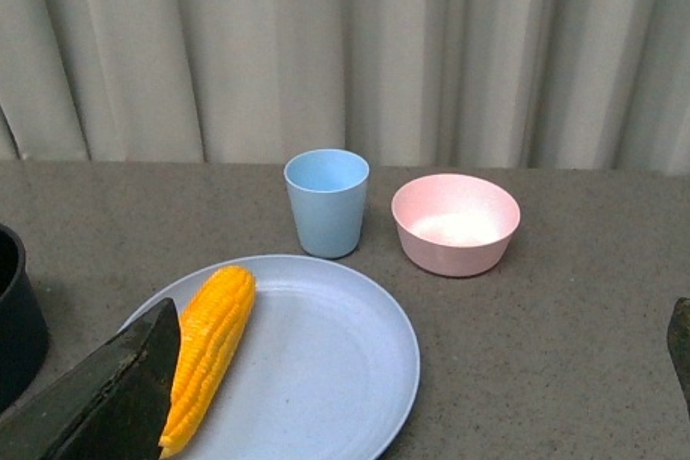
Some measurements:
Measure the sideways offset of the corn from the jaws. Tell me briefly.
11.5 cm to the left, approximately.

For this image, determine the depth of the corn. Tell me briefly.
About 42.6 cm.

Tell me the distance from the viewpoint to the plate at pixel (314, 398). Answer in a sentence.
The plate sits about 41.9 cm away.

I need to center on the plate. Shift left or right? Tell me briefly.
Should be left.

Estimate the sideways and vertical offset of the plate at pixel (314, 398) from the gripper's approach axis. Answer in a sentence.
The gripper should go 4.3 cm to the left and 27.3 cm down.

